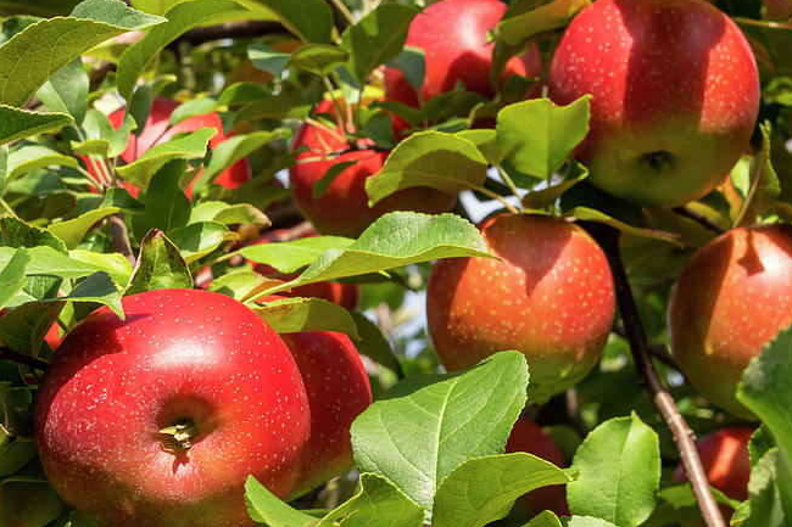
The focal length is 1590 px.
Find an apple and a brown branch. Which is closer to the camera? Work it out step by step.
Apple: at (169, 416), depth ≈ 47.3 cm
Brown branch: at (661, 393), depth ≈ 64.8 cm
Comparison: 47.3 < 64.8
Closer to the camera: apple
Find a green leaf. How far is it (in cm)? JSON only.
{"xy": [39, 54], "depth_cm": 46.2}
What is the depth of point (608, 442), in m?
0.547
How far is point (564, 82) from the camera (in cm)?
63.3
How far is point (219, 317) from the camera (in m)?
0.485
